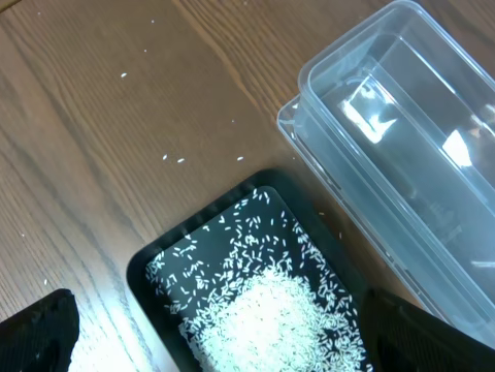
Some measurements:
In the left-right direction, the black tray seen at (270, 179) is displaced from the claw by 6.2 centimeters to the right.
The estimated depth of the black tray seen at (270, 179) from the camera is 37.3 centimeters.
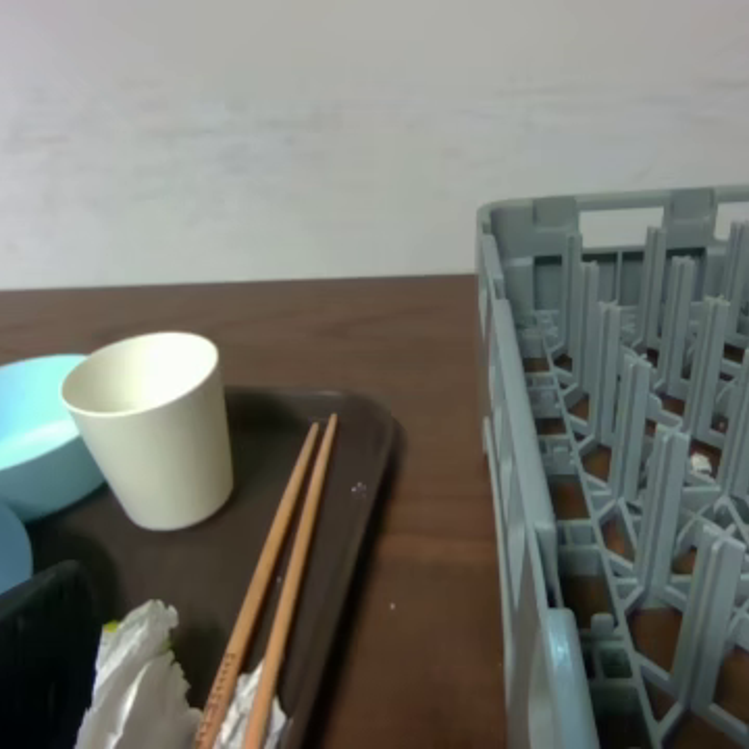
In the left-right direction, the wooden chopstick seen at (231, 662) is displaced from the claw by 7.6 centimeters to the left.
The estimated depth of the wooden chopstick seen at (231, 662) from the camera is 27.2 centimeters.
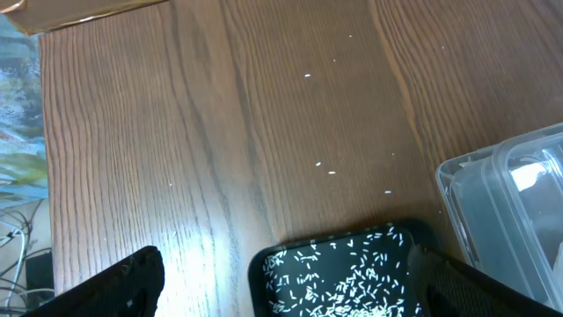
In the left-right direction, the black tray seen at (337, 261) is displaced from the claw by 5.9 centimeters to the right.
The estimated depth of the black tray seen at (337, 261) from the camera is 31.1 centimeters.
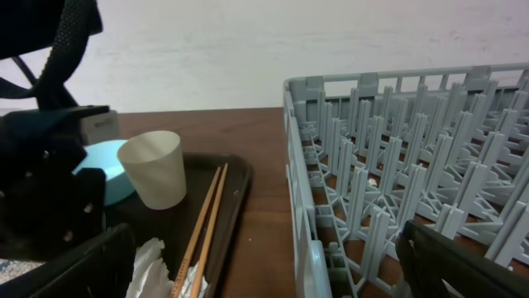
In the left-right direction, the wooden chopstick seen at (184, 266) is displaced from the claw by 7.9 centimeters to the left.
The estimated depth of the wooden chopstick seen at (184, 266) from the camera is 26.9 centimeters.
